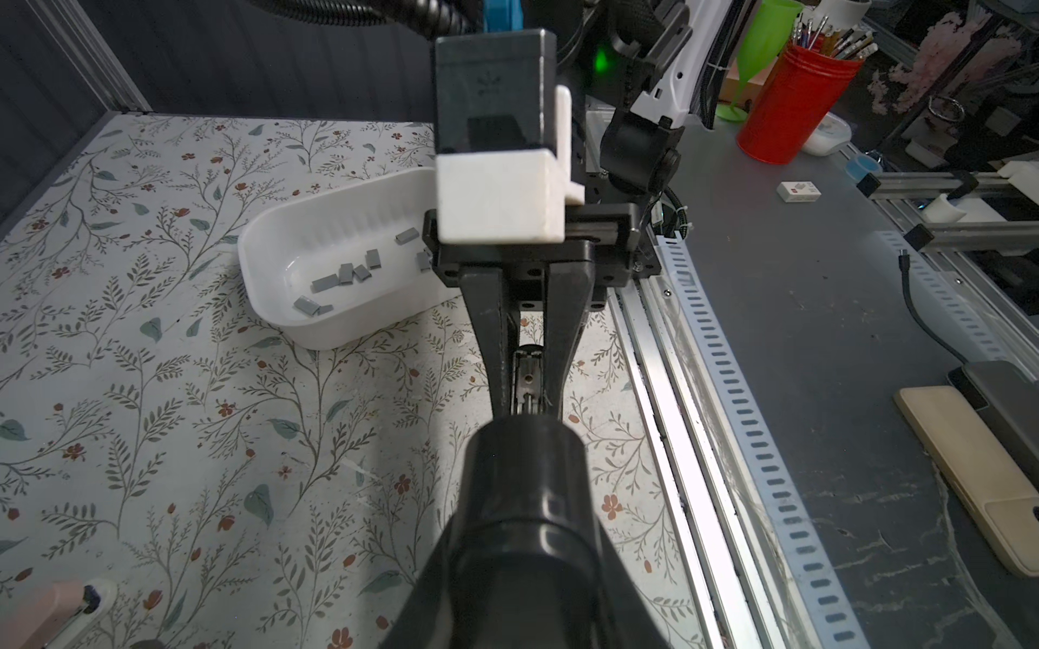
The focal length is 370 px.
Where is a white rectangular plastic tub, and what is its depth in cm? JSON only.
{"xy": [315, 233], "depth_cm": 43.5}
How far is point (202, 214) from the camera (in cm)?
46.7
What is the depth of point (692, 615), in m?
0.288
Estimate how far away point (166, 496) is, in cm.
29.9
